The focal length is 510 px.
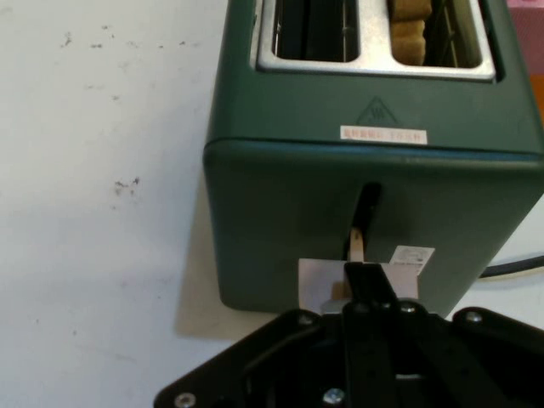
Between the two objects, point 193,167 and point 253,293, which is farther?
point 193,167

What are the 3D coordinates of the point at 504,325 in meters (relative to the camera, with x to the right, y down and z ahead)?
(0.060, 0.032, 0.136)

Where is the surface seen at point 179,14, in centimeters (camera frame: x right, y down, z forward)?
(-8.6, -17.5, 47.9)

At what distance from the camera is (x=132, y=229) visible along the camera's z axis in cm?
35.8

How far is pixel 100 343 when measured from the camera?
1.033 ft

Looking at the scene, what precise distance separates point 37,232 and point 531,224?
341 mm

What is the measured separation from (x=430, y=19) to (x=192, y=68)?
0.230 meters

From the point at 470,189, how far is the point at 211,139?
0.315ft

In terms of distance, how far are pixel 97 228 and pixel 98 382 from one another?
0.344 feet

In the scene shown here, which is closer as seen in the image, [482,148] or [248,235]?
[482,148]

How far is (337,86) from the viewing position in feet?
0.640

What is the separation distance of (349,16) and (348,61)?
0.130 feet

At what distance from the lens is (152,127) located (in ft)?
1.334

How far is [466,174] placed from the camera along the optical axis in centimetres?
18.2

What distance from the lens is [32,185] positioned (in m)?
0.376

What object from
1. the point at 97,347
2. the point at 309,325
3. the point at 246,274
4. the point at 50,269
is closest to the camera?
the point at 309,325

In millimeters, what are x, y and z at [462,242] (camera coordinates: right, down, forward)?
(81, 17, 220)

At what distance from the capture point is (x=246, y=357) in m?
0.122

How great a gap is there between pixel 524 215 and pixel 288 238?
9.4 centimetres

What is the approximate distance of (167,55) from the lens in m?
0.449

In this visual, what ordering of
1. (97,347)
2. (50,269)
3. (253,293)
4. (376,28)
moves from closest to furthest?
(376,28), (253,293), (97,347), (50,269)

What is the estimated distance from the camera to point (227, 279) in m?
0.272

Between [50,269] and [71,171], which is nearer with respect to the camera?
[50,269]
